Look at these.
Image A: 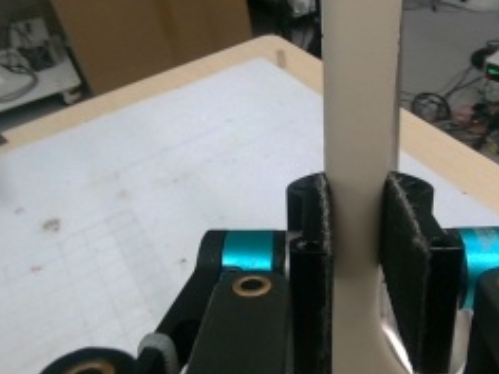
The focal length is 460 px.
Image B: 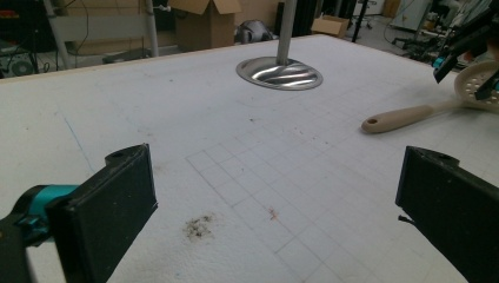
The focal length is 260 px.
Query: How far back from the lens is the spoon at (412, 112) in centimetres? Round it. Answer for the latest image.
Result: 33 centimetres from the camera.
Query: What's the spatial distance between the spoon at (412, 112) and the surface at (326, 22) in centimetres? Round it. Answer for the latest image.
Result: Best guess: 247 centimetres.
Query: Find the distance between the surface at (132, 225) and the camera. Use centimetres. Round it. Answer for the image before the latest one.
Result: Maybe 46 centimetres.
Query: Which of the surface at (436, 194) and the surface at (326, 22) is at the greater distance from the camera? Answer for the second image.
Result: the surface at (326, 22)
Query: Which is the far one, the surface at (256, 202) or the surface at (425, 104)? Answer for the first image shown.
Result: The surface at (425, 104) is further.
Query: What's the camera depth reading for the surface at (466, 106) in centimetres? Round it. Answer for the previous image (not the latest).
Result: Around 161 centimetres.
